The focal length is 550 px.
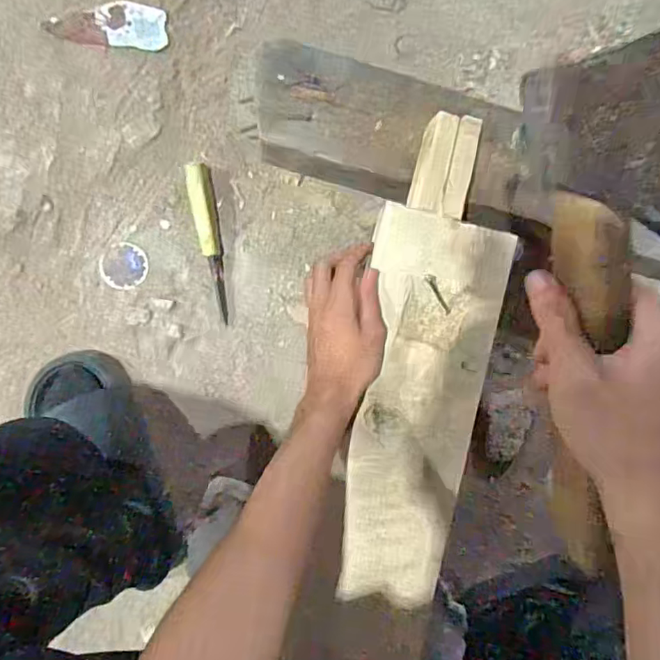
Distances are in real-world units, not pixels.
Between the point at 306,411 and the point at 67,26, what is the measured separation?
529 mm

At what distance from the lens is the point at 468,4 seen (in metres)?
0.696

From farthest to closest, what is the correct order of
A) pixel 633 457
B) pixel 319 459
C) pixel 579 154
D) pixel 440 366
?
pixel 440 366 → pixel 319 459 → pixel 633 457 → pixel 579 154

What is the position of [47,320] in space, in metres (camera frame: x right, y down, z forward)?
(-0.327, -0.011, 0.641)

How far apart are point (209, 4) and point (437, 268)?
1.410 ft

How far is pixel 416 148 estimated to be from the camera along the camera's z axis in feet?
1.966

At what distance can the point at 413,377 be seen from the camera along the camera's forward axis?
1.778 feet

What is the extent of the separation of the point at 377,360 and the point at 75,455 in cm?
27.5

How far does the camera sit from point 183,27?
0.657 m

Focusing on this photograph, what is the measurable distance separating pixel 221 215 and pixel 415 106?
0.253 metres

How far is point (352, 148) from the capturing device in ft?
1.985

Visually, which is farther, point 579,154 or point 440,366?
point 440,366

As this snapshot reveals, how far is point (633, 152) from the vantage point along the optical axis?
0.716ft

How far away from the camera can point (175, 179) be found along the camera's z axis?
65.2 centimetres

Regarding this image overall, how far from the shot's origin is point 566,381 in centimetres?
29.8

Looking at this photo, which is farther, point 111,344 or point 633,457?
point 111,344

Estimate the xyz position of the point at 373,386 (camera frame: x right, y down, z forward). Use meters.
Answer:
(0.042, 0.055, 0.539)

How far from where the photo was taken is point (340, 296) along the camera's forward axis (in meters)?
0.522

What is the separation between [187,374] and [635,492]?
0.484 meters

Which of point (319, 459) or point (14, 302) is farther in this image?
point (14, 302)

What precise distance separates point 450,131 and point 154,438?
45.5 centimetres

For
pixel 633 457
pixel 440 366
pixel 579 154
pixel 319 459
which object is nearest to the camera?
pixel 579 154

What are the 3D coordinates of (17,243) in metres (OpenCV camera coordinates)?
(-0.358, -0.099, 0.635)
